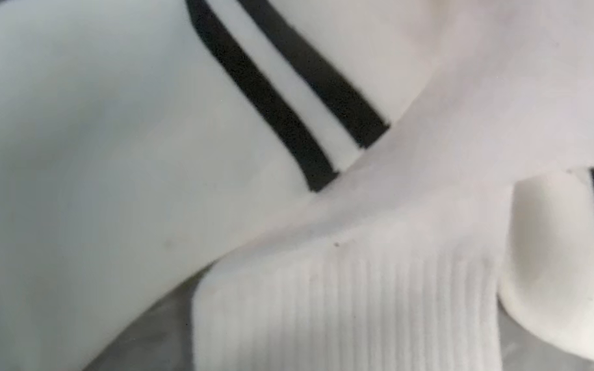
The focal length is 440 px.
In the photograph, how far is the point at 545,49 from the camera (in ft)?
0.357

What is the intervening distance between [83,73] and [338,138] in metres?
0.061

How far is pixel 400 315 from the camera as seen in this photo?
92 mm

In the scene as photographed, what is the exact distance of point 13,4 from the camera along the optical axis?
115mm

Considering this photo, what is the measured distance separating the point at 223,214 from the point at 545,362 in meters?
0.083

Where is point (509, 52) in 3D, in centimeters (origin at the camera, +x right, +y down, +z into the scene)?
(5.4, -3.1, 10.9)

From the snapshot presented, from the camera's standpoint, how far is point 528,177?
3.97 inches

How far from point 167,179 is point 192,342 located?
35 millimetres

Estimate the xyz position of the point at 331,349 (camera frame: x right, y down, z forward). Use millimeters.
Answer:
(8, 34, 91)

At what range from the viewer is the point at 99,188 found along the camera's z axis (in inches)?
4.19

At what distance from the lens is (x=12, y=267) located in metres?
0.103

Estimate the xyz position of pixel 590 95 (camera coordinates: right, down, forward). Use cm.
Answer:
(7.4, -2.1, 10.4)

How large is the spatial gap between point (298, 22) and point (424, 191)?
49mm

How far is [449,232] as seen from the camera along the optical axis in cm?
9.5

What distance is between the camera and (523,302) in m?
0.095

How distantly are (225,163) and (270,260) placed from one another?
25 mm

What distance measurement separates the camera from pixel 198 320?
0.313 ft
